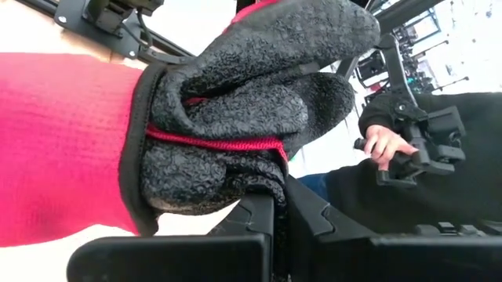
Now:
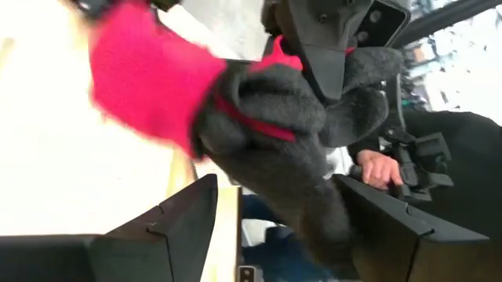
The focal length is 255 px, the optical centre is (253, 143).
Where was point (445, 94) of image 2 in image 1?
[451, 67]
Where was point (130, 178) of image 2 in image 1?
hidden
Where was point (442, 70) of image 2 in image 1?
[446, 42]
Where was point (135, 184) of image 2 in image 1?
hidden
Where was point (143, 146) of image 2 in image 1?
hidden
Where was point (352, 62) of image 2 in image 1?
moved
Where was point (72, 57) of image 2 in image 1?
hidden
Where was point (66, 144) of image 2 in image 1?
hidden
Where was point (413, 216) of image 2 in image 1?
on the gripper
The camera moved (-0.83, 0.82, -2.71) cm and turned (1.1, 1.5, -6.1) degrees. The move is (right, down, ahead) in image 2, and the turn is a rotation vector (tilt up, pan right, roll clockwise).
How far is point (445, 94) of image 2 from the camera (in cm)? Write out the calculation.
In image 1: (451, 67)
Lens distortion: small
Without the rotation = (451, 67) rotated by (-1.1, -1.5, 6.1) degrees = (446, 94)
Parallax in x = 446 - 445 = 1 px, too small to triangulate
Depth by eye: about 364.5 cm
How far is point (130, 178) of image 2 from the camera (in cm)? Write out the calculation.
In image 1: hidden, so can't triangulate
Depth by eye: about 41.6 cm
